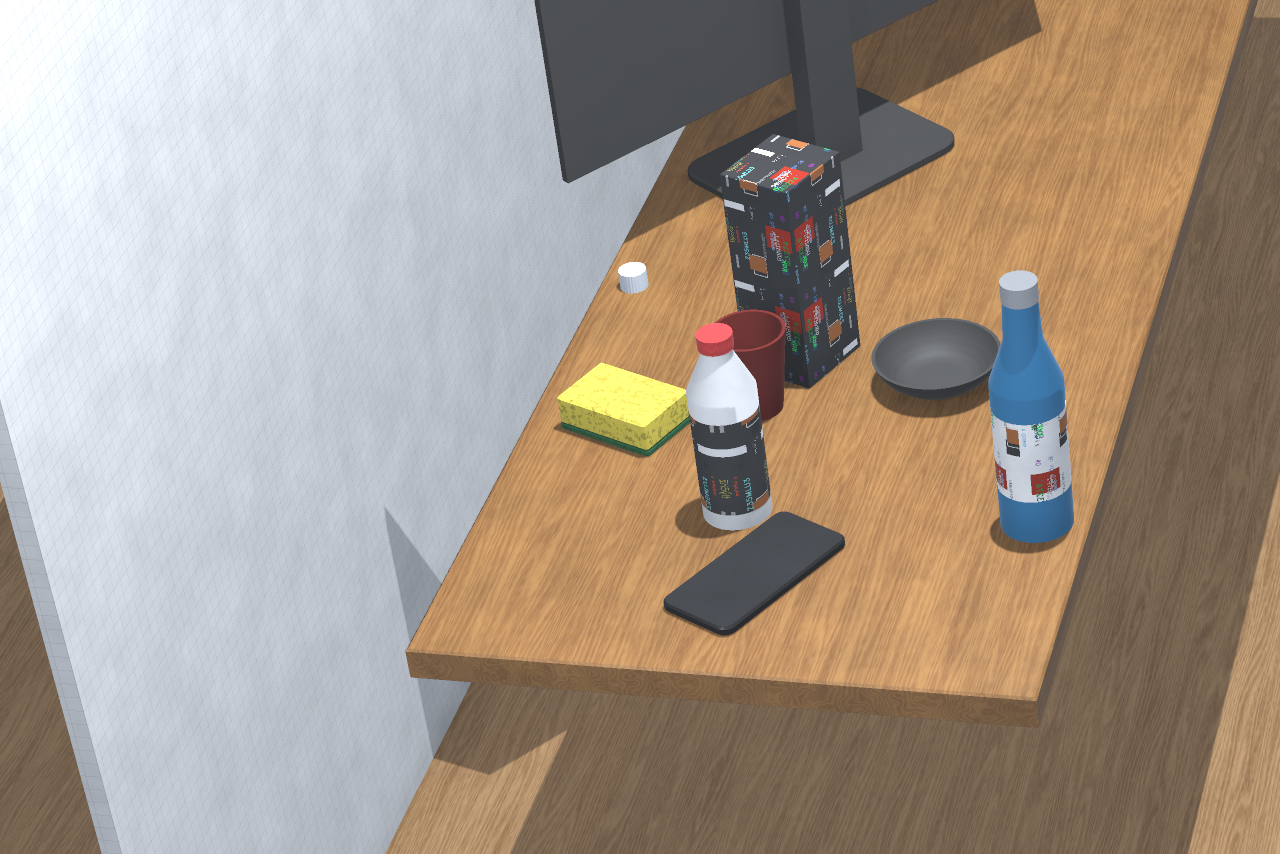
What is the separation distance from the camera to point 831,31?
3.37 meters

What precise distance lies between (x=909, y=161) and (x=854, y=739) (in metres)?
0.68

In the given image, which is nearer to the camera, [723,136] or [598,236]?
[723,136]

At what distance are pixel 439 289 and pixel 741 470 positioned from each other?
35.47 inches

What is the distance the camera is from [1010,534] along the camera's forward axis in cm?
292.3

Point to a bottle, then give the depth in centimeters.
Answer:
[727, 434], 292.8 centimeters

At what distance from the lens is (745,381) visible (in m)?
2.92

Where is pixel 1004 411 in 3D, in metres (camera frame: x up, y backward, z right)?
(0.012, -2.853, 0.288)

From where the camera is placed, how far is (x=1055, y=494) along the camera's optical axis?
2893 mm

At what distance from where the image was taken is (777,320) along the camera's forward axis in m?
3.10

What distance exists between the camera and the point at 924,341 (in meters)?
3.16

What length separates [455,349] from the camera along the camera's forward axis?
151.13 inches

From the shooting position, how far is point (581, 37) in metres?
3.22

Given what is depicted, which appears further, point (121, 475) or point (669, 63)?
point (669, 63)

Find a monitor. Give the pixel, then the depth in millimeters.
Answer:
[715, 61], 3330 millimeters

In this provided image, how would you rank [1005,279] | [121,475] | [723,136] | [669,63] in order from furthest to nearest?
1. [723,136]
2. [669,63]
3. [121,475]
4. [1005,279]

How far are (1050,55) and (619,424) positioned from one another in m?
0.75

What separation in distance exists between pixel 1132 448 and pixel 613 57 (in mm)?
1137

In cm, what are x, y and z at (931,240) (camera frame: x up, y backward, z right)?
(17.2, -332.3, 26.8)
